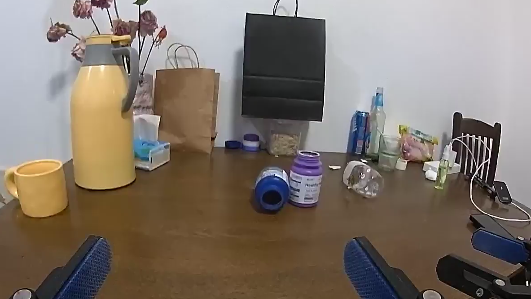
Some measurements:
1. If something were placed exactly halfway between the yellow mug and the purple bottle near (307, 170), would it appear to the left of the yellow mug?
no
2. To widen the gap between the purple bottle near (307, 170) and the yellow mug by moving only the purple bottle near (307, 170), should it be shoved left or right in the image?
right
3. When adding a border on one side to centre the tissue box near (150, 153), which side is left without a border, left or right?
right
